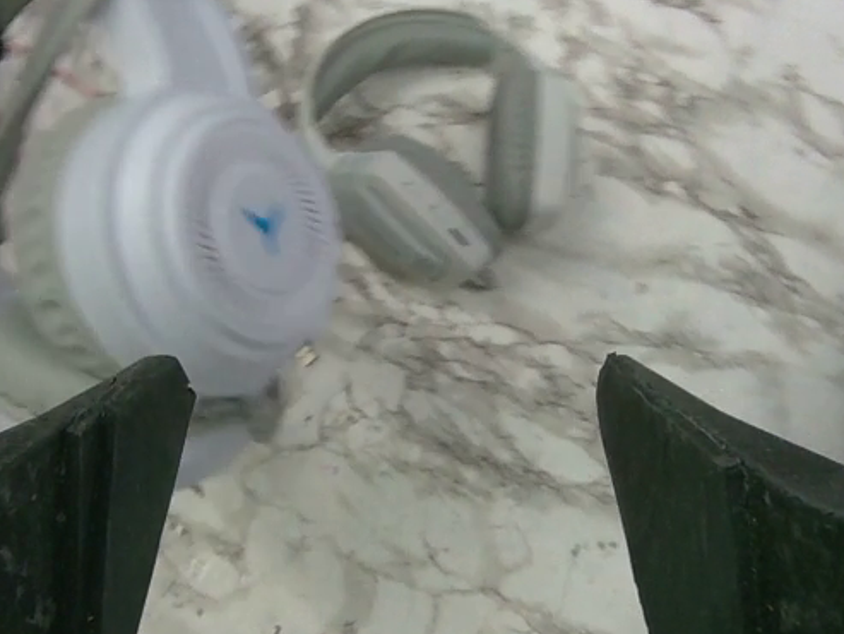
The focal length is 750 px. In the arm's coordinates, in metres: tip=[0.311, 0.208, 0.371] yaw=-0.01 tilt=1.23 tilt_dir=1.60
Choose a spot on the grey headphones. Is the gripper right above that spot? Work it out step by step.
Grey headphones: pixel (428, 228)
Where the gripper would land: (469, 495)
Offset right in the image ≈ -0.016 m
Offset up in the image ≈ 0.151 m
Image right, in the arm's axes = (cos(yaw), sin(yaw)) = (cos(-0.01), sin(-0.01)) = (1.000, -0.010)
Image up, in the arm's axes = (-sin(yaw), cos(yaw)) = (0.010, 1.000)
Move = offset right × image right + offset up × image up = -0.016 × (1.000, -0.010) + 0.151 × (0.010, 1.000) = (-0.014, 0.151) m
Goal = tip + move = (0.311, 0.208) + (-0.014, 0.151) = (0.297, 0.359) m
Length of the move = √((-0.014)² + 0.151²) = 0.152 m
Lined up (within 0.02 m)? 0.152 ≥ 0.02, so no
